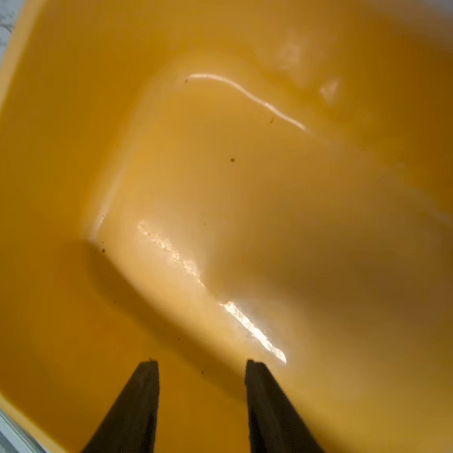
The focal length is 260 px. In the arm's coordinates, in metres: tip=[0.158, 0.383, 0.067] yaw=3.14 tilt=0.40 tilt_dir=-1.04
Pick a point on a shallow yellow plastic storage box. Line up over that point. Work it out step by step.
Shallow yellow plastic storage box: pixel (286, 182)
Where the gripper would land: (221, 317)
Error right in the picture ≈ 0.031 m
Error up in the picture ≈ 0.068 m
Picture right, in the arm's axes = (cos(yaw), sin(yaw)) = (cos(3.14), sin(3.14)) = (-1.000, 0.002)
Picture up, in the arm's axes = (-sin(yaw), cos(yaw)) = (-0.002, -1.000)
Move = error right × picture right + error up × picture up = 0.031 × (-1.000, 0.002) + 0.068 × (-0.002, -1.000) = (-0.031, -0.068) m
Target = tip + move = (0.158, 0.383) + (-0.031, -0.068) = (0.127, 0.315) m
Distance to move = √((-0.031)² + (-0.068)²) = 0.075 m
Already lined up (within 0.02 m)? 0.075 ≥ 0.02, so no
